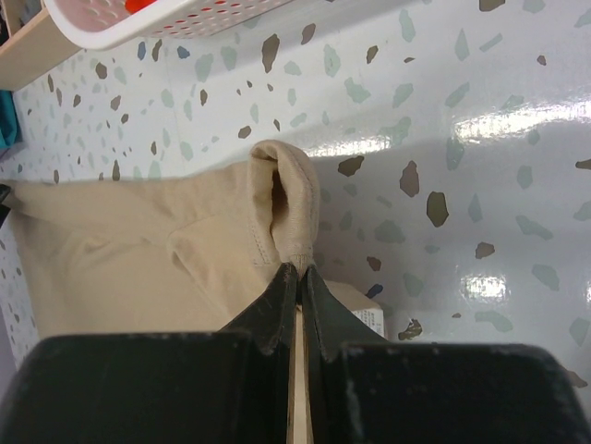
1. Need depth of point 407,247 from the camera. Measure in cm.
The depth is 22.4 cm.
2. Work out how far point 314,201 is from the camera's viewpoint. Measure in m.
Approximately 0.155 m.
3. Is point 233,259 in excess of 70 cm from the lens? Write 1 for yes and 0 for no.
0
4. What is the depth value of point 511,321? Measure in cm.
It's 19.9 cm away.
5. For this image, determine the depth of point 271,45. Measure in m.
That's 0.252 m.
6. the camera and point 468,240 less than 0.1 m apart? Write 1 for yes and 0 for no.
0
